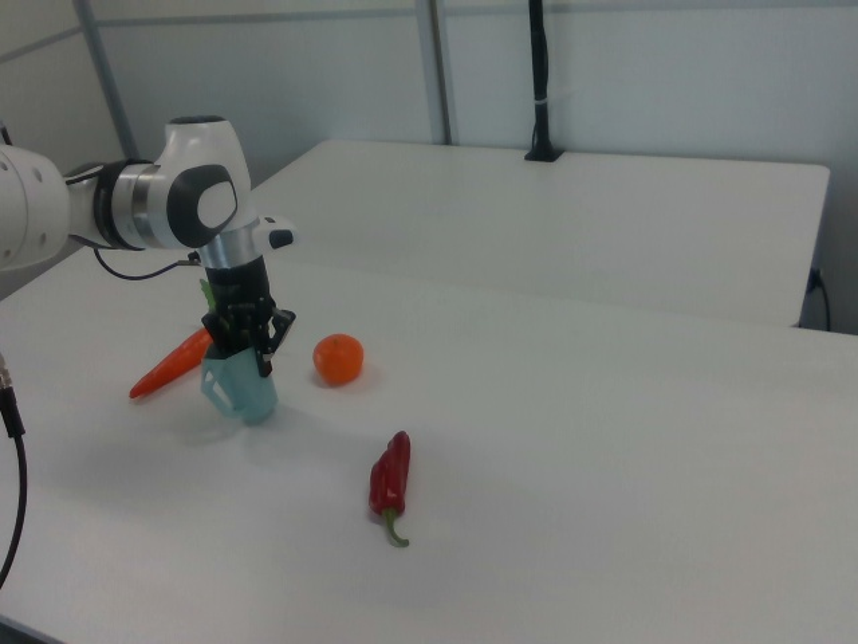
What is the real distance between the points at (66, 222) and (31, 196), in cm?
4.7
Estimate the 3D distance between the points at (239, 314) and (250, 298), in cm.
4.7
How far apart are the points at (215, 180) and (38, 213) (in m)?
0.262
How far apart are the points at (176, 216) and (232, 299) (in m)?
0.180
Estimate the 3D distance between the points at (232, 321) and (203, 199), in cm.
22.5
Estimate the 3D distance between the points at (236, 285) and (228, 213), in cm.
11.8
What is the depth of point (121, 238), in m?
0.918
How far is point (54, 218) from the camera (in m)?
0.699
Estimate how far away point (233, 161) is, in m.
0.969
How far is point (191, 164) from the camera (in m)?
0.911
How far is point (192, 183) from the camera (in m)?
0.893
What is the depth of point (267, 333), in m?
1.109
